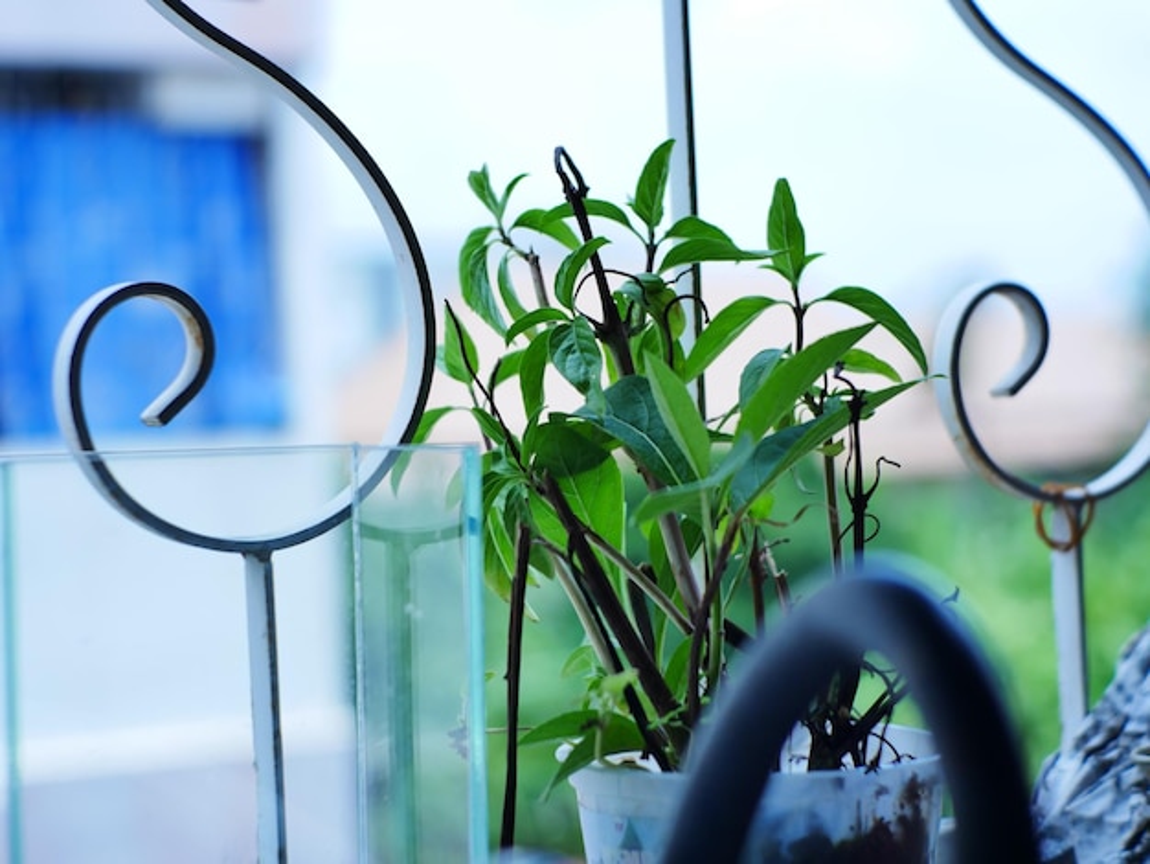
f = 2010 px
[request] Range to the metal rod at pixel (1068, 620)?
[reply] 1.182 metres, roughly.
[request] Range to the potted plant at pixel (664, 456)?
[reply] 0.858 metres, roughly.
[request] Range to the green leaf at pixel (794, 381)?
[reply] 0.810 metres, roughly.
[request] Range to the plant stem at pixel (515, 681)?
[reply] 0.882 metres, roughly.
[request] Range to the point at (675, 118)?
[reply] 1.107 metres, roughly.
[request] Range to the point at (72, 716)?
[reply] 0.801 metres, roughly.
